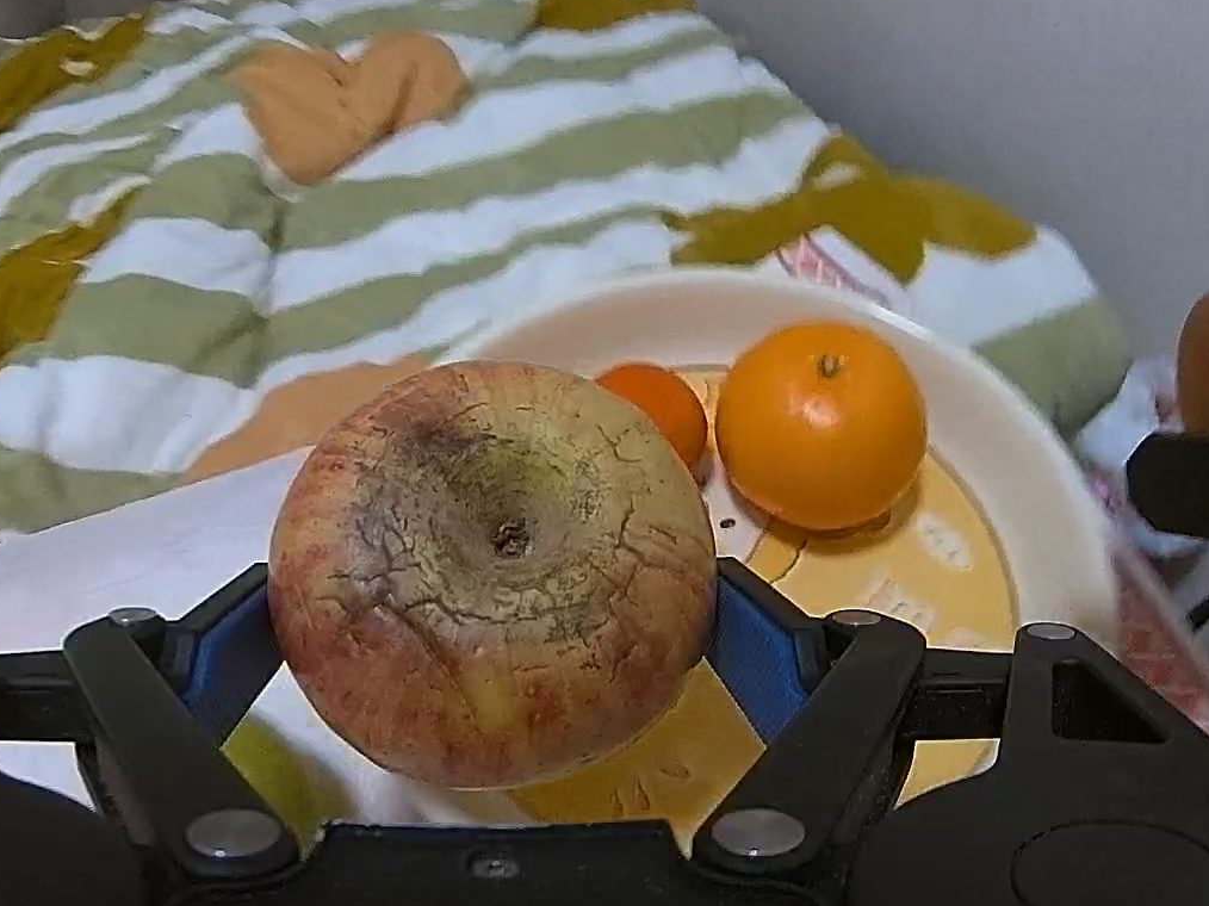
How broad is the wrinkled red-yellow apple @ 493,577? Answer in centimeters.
I'd estimate 6.3 cm.
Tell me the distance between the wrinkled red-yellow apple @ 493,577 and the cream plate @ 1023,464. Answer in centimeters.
About 18.6 cm apart.
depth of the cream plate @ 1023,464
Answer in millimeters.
224 mm.
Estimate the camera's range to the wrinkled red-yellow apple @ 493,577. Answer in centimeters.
Somewhere near 11.6 cm.
